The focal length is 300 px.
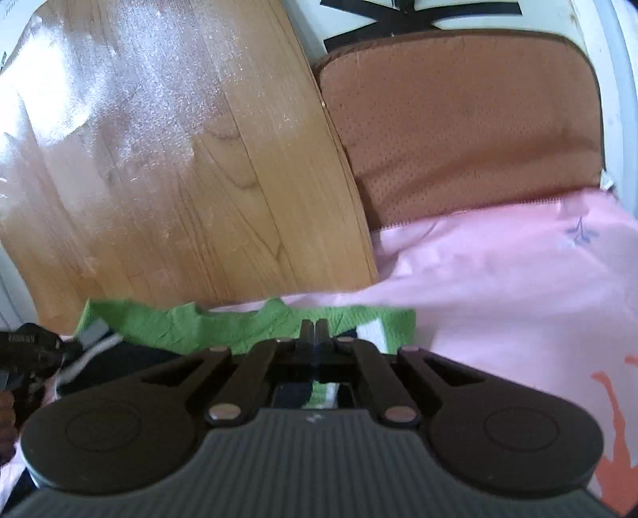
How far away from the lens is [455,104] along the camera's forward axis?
0.222 meters

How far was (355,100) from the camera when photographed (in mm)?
231

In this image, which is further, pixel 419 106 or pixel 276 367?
pixel 419 106

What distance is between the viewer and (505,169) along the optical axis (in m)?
0.244

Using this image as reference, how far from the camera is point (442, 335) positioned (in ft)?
0.862

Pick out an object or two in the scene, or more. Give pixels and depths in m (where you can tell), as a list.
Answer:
- green band [180,327]
- orange cushion [459,128]: 0.232 m

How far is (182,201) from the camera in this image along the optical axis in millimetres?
285

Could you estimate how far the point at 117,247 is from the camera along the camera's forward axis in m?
0.317

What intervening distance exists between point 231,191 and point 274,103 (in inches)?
3.79

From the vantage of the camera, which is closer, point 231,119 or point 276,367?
point 276,367

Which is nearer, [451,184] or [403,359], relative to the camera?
[403,359]

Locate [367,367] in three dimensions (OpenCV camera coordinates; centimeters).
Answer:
(1.3, 2.6, 8.1)

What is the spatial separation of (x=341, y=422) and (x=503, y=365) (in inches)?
8.27

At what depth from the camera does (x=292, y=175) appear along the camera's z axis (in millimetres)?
267

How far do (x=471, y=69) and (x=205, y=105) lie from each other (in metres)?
0.258

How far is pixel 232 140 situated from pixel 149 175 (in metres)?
0.108

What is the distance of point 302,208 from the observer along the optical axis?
0.281 metres

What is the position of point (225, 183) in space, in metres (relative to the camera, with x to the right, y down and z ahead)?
(-0.098, -0.091, 0.274)
